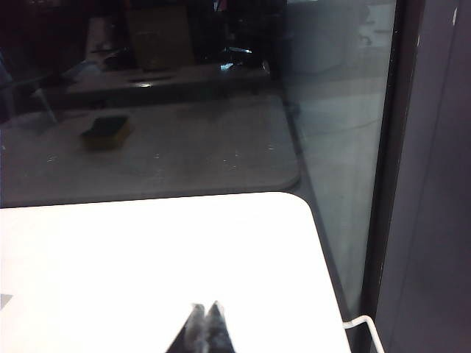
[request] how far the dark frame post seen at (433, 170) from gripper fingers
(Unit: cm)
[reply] 40.6 cm
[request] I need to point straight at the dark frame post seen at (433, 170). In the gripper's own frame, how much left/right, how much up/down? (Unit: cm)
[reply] right 24.2 cm, down 13.0 cm
